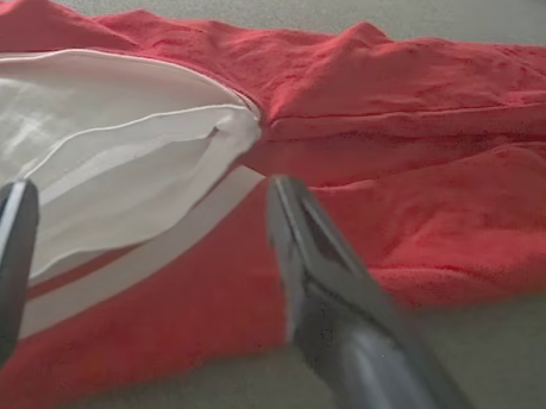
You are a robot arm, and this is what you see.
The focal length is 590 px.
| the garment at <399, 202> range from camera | 26 centimeters |
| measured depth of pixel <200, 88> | 23 centimeters |
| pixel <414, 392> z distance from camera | 7 centimeters |
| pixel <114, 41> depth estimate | 25 centimeters |
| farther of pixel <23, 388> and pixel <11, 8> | Pixel <11, 8> |
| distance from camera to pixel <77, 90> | 21 centimeters |
